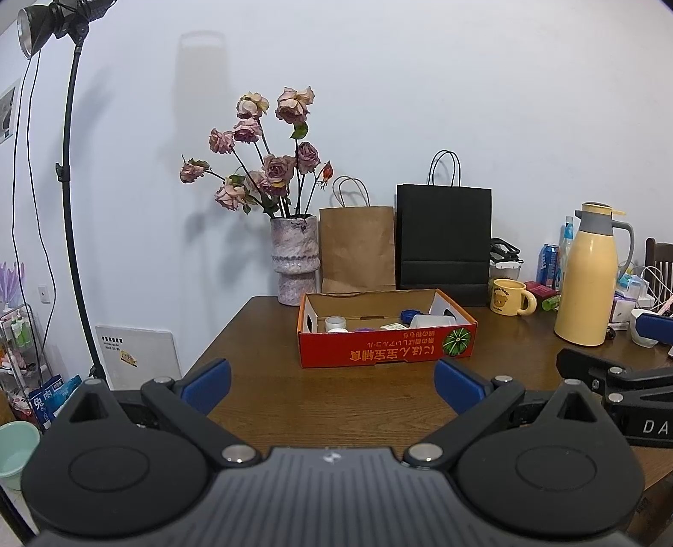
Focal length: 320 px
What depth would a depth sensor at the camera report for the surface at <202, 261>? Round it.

around 38 in

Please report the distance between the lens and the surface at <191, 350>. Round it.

around 41 in

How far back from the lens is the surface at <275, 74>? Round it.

around 32 in

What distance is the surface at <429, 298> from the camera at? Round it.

around 30 in

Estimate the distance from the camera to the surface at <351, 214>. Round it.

around 33 in

